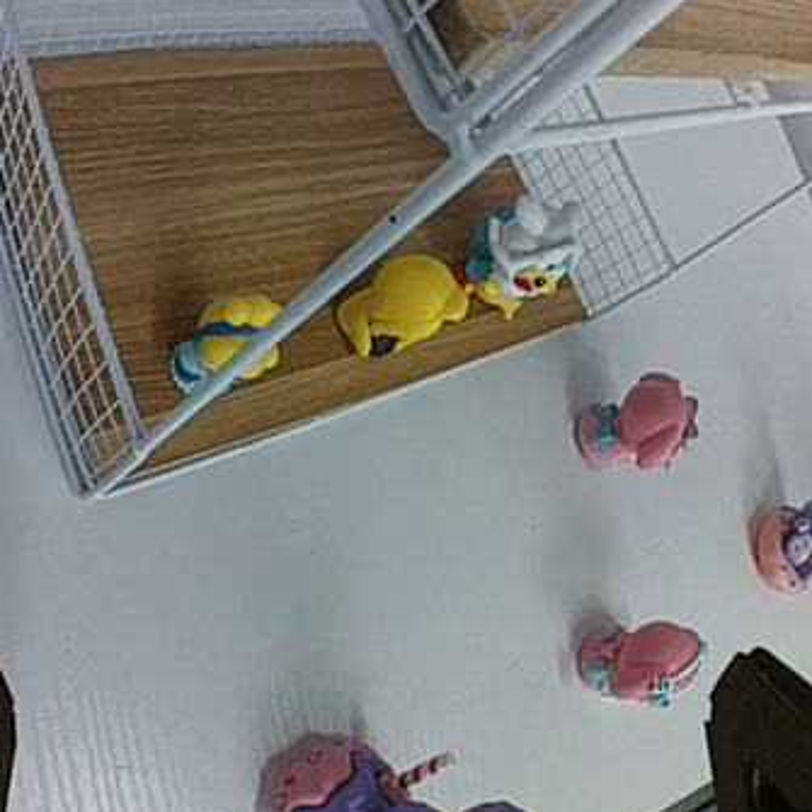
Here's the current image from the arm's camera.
The small yellow toy at x=413, y=296, compared to the pink-and-white round-headed figurine at x=643, y=430, appears on the left side in the image.
Vertical direction in the photo, the pink-and-white round-headed figurine at x=643, y=430 to the small yellow toy at x=413, y=296: up.
